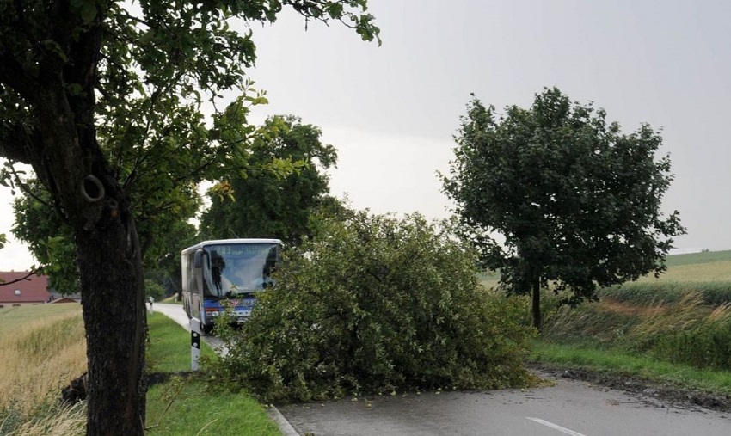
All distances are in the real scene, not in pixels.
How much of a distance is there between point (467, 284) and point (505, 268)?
7.95 meters

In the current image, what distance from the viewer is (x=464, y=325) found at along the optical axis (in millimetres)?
13945

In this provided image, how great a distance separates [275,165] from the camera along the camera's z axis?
7.54m

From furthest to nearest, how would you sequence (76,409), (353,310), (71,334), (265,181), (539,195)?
(265,181)
(71,334)
(539,195)
(353,310)
(76,409)

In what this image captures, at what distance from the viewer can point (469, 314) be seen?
13961 millimetres

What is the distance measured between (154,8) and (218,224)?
160 ft

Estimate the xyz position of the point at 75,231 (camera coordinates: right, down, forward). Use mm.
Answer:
(-2206, 105, 6293)

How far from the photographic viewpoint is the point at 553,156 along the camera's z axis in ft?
67.6

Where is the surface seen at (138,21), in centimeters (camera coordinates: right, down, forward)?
(-188, -163, 688)

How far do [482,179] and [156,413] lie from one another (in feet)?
40.1

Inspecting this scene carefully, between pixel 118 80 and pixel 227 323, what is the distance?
688cm

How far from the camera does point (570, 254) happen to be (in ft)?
69.1

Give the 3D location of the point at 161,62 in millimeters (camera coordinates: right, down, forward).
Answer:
(-1725, -1314, 6992)

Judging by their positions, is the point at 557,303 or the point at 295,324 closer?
the point at 295,324

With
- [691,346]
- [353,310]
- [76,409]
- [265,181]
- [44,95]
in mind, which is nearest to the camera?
[44,95]

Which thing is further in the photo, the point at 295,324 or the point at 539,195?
the point at 539,195

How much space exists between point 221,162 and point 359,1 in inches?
69.7

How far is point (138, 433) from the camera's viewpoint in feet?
21.3

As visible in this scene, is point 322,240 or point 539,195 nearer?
point 322,240

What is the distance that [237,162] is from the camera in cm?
701

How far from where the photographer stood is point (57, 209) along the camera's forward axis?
6.62 metres

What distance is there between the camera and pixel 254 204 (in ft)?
170

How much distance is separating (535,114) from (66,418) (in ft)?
52.2
